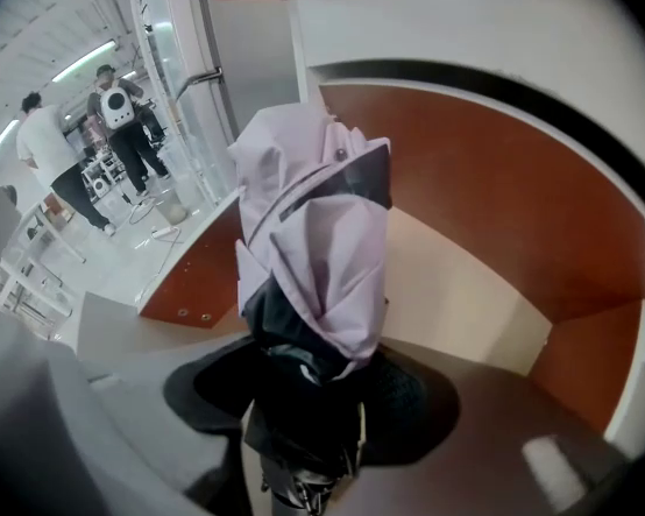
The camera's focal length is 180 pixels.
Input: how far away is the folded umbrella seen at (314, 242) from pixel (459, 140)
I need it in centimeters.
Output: I get 10.6 cm.
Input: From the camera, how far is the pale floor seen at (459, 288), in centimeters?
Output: 14.4 cm or so.
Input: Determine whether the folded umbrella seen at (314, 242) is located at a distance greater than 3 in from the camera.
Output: Nope
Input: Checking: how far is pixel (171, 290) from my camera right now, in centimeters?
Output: The camera is 12.6 cm from pixel (171, 290).
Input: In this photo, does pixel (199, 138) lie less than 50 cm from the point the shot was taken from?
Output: Yep
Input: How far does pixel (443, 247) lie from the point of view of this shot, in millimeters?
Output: Approximately 160 mm.
